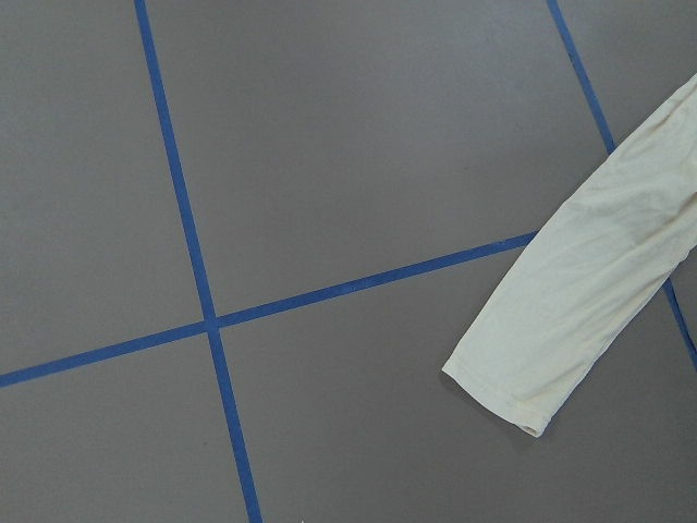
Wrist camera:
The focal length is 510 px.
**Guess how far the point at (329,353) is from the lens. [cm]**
43.4

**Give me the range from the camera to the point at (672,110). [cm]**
49.4

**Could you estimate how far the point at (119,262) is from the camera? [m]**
0.441

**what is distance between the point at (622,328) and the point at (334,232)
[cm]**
26.9

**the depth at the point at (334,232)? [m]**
0.456

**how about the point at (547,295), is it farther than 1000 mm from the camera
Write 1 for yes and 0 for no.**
0

